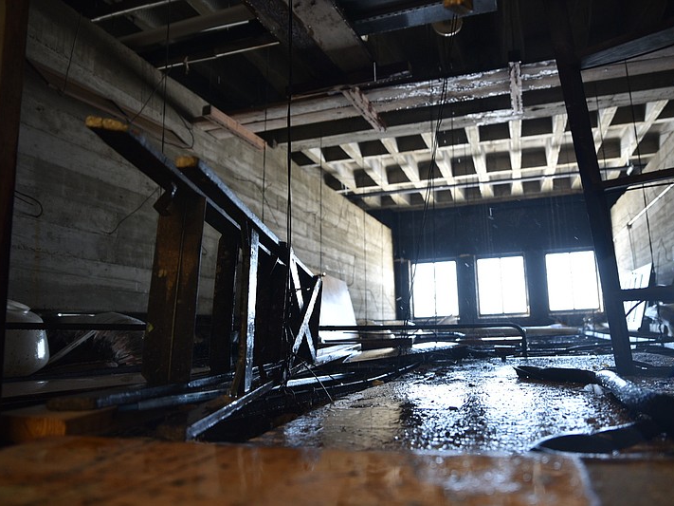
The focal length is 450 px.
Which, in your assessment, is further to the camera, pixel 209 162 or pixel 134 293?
pixel 209 162

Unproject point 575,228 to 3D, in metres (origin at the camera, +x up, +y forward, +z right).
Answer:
(0.67, 11.98, 6.46)

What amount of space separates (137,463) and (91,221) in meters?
3.53

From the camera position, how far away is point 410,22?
3.97 meters

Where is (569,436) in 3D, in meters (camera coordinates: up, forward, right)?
(-0.61, 1.48, 0.78)

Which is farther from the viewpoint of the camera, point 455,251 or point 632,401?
point 455,251

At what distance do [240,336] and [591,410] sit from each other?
1619mm

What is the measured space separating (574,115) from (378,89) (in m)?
2.48

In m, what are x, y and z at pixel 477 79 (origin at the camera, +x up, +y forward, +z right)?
(1.87, 4.82, 1.52)

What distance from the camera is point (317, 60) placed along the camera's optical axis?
464 centimetres

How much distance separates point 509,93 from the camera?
207 inches

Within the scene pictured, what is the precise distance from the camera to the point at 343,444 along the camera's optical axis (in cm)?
159

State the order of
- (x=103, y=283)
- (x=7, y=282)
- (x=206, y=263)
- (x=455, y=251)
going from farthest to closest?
(x=455, y=251), (x=206, y=263), (x=103, y=283), (x=7, y=282)

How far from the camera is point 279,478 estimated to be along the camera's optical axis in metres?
1.00

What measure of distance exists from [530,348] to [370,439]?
5.22 m

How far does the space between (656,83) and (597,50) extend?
3.62m

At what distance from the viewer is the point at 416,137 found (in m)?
7.78

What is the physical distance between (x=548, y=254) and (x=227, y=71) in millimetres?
10008

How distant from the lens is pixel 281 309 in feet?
9.36

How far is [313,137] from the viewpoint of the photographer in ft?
22.1

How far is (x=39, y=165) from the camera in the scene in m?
3.69

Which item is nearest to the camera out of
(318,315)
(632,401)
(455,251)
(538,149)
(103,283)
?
(632,401)
